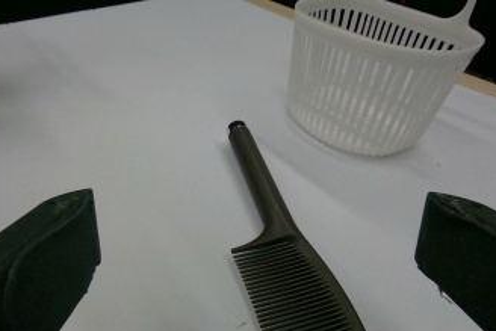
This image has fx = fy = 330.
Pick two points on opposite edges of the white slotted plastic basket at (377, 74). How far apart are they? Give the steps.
True size ≈ 12.7 cm
Edge pixels: (289, 78), (458, 78)
Apparent size = 458 - 289 = 169 px
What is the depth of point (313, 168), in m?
0.265
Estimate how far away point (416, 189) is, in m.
0.252
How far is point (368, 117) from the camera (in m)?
0.246
